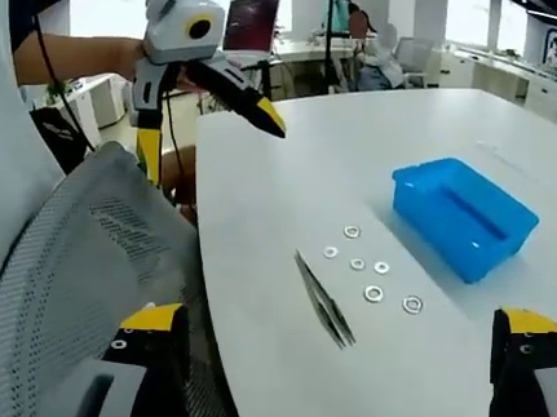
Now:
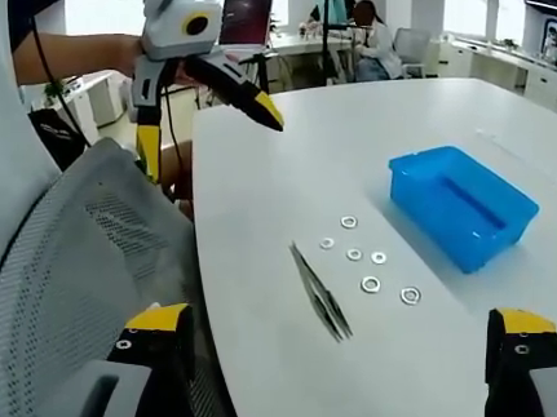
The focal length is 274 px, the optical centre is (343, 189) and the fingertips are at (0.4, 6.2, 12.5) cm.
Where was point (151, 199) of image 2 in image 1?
[152, 202]
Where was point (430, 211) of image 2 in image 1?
[433, 221]
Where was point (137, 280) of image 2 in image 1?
[140, 283]
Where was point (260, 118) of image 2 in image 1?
[262, 124]
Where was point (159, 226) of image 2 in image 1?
[160, 229]
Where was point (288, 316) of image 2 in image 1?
[292, 324]
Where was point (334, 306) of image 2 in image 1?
[338, 314]
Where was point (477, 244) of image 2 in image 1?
[478, 255]
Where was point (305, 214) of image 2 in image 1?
[308, 223]
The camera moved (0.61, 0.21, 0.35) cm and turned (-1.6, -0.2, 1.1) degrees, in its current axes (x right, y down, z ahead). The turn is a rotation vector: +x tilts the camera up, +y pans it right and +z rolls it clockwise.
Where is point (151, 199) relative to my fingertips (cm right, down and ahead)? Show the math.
Match in image 1: (152, 202)
Lens distortion: too large to triangulate
Estimated depth ≈ 25.8 cm
Right of the camera ≈ -21.9 cm
Down from the camera ≈ 1.2 cm
Offset = (right, down, depth) - fingertips = (-21.9, 1.2, 25.8) - (0.4, 6.2, 12.5) = (-22.3, -5.0, 13.3) cm
Is that point where the fingertips would close? no
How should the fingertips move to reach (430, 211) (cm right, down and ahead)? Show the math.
Match in image 1: (433, 221)
Lens distortion: small
Without the rotation = (433, 221) rotated by (1.6, 0.2, -1.1) degrees = (434, 212)
Disparity in x = 434 - 430 = 4 px, too small to triangulate
Estimated depth ≈ 28.8 cm
Right of the camera ≈ 9.6 cm
Down from the camera ≈ 2.4 cm
Offset = (right, down, depth) - fingertips = (9.6, 2.4, 28.8) - (0.4, 6.2, 12.5) = (9.2, -3.8, 16.3) cm
Is that point where the fingertips would close? no
